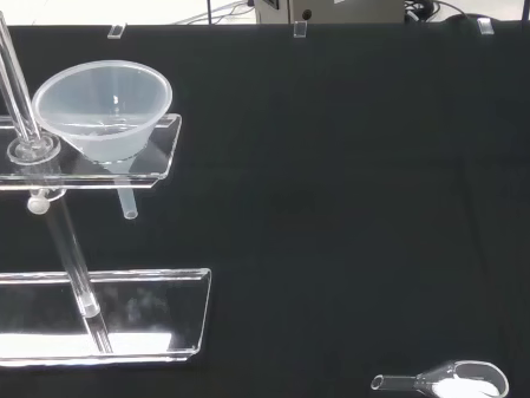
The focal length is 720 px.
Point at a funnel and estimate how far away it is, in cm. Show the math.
Position in the image: (103, 115)
Endpoints: (56, 74), (151, 132)
Apparent size = sqrt((151 - 56)**2 + (132 - 74)**2) = 111 px
Real size ~ 7.7 cm
Depth = focal length * real size / apparent size = 720 * 7.7 / 111 = 49.9 cm
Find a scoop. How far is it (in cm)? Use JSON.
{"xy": [451, 385], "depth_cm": 57.5}
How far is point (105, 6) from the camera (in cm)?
230.8
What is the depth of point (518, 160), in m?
0.812
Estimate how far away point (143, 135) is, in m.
0.494
